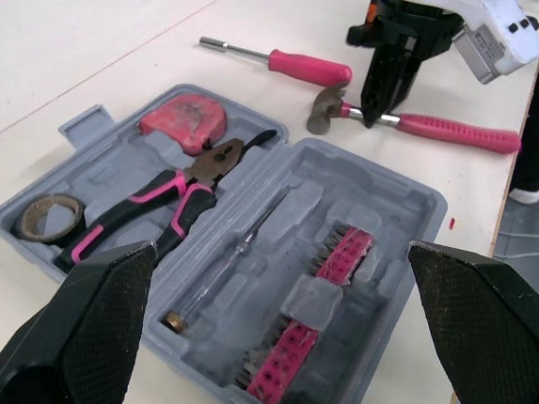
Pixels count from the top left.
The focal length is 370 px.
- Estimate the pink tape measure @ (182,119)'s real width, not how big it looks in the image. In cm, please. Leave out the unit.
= 6.1
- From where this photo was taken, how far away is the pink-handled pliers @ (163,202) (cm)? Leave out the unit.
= 26.1
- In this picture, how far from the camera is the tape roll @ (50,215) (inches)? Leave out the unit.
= 10.0
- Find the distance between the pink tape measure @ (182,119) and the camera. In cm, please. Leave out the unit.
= 30.4
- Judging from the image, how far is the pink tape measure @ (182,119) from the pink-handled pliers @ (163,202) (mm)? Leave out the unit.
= 83
